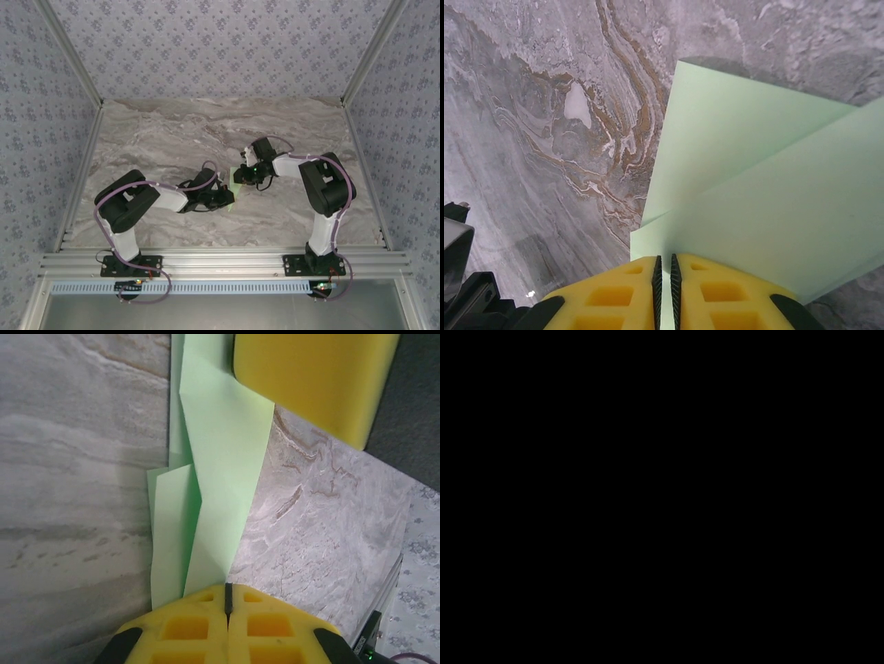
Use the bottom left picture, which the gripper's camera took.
Relative to the camera, the point at (272, 457) is deeper than the point at (286, 627) by 1.6 inches.
The point at (320, 620) and the mint-green paper sheet near (220, 472) sit about 1.9 inches from each other.
From the lens, the mint-green paper sheet near (220, 472) is about 3.2 inches away.
